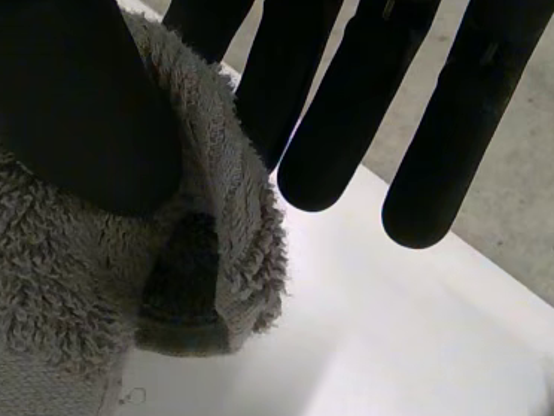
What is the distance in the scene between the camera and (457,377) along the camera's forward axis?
298 mm

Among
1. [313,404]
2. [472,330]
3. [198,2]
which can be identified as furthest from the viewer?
[472,330]

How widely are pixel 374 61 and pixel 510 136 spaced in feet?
1.531

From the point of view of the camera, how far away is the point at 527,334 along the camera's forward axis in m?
0.430

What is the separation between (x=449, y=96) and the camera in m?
0.125

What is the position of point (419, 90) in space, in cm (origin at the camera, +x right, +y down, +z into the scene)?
(13.5, -11.2, 57.3)

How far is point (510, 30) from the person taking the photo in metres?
0.120

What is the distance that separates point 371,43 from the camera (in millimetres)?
133

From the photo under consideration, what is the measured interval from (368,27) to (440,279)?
30.7cm

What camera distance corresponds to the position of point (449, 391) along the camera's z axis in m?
0.281

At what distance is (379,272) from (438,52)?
0.939 feet

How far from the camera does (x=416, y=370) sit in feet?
0.908

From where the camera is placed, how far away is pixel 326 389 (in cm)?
22.4

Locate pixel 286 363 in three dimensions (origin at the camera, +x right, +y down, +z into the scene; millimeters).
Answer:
(4, 59, 224)

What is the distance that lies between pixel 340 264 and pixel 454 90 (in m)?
0.219

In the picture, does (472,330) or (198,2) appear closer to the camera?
(198,2)

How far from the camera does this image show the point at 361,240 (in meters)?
0.388

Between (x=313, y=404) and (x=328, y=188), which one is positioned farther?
(x=313, y=404)

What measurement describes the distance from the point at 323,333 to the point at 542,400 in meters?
0.161

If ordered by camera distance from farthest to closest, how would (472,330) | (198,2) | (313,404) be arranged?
(472,330)
(313,404)
(198,2)

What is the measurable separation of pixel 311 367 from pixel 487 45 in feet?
0.480

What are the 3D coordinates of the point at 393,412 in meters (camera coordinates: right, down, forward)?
(0.047, 0.083, 0.239)
